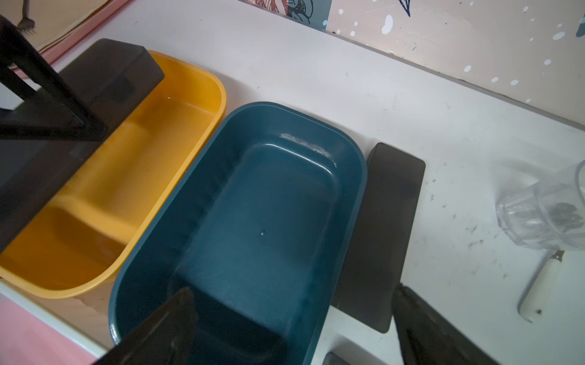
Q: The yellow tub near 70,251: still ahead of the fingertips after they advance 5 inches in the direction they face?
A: nope
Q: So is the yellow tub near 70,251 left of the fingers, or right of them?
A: left
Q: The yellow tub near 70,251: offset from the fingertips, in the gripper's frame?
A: left 9.4 inches, down 2.9 inches, forward 3.9 inches
